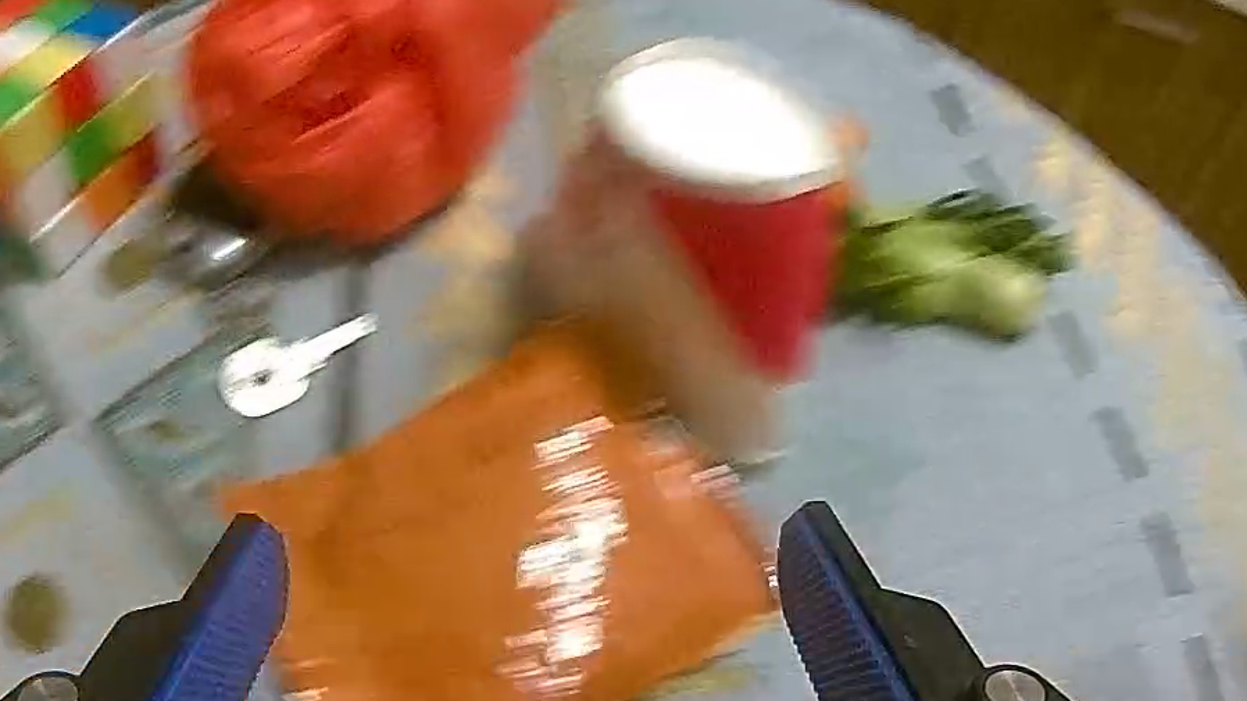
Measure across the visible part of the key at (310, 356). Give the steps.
Actual size ≈ 4.2 cm
Edge pixels: (221, 396), (371, 330)
Apparent size = √((371 - 221)² + (396 - 330)²) = 164 px
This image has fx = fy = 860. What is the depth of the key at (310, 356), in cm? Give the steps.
Distance from the camera = focal length × actual size / apparent size = 860 × 4.2 / 164 = 22.0 cm
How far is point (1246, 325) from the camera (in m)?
0.28
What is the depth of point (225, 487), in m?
0.18
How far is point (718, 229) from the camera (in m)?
0.17
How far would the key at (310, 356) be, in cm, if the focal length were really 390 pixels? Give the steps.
Distance from the camera = focal length × actual size / apparent size = 390 × 4.2 / 164 = 10.0 cm
